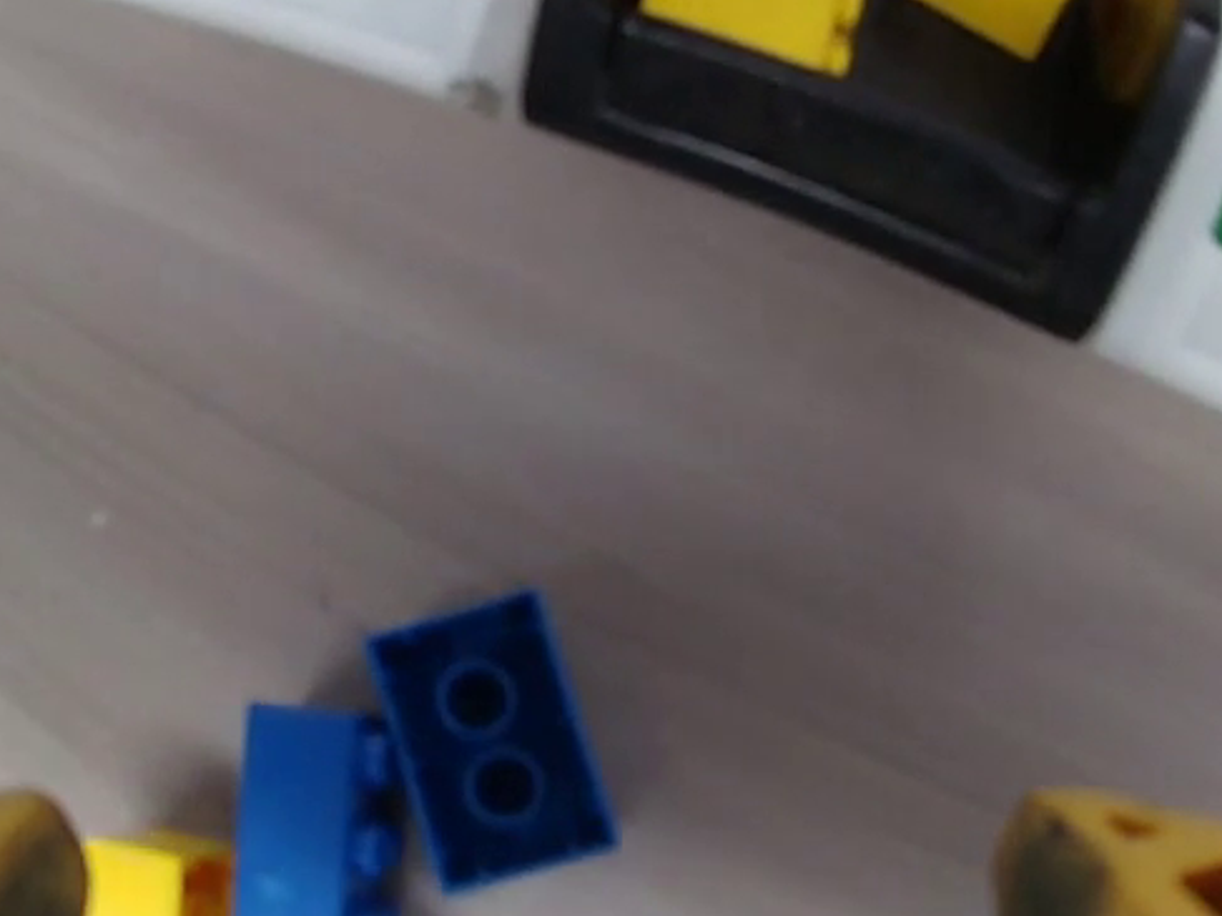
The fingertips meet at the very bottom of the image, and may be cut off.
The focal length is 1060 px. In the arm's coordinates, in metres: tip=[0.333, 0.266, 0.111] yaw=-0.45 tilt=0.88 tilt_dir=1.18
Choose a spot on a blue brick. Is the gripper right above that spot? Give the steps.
Blue brick: pixel (510, 801)
Going straight down, the gripper lands at: (606, 826)
Error right in the picture ≈ -0.016 m
Error up in the picture ≈ 0.004 m
Picture right, in the arm's axes = (cos(yaw), sin(yaw)) = (cos(-0.45), sin(-0.45)) = (0.900, -0.435)
Picture up, in the arm's axes = (-sin(yaw), cos(yaw)) = (0.435, 0.900)
Move = error right * picture right + error up * picture up = -0.016 * (0.900, -0.435) + 0.004 * (0.435, 0.900) = (-0.013, 0.011) m
Target = tip + move = (0.333, 0.266) + (-0.013, 0.011) = (0.320, 0.277) m
Distance to move = sqrt((-0.013)^2 + 0.011^2) = 0.017 m
Lined up (within 0.02 m)? 0.017 < 0.02, so yes
